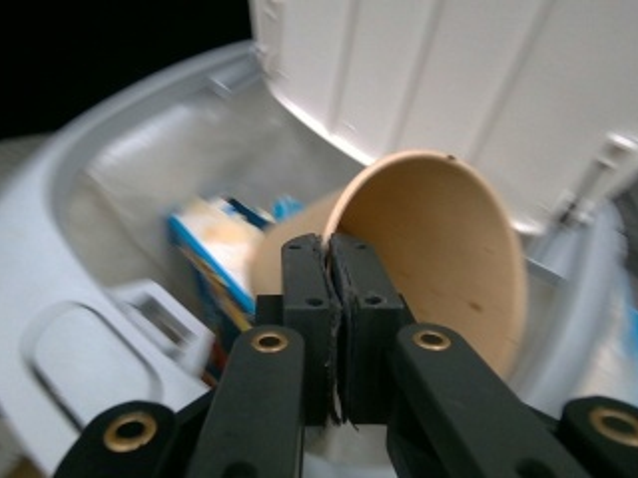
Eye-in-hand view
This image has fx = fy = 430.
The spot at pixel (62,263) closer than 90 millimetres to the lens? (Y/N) N
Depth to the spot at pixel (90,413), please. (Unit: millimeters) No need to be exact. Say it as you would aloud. Ninety-seven millimetres
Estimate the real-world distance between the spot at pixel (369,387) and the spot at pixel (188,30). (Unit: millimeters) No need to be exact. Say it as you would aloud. Seven hundred sixty-three millimetres
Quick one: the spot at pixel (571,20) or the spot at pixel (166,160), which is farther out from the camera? The spot at pixel (166,160)
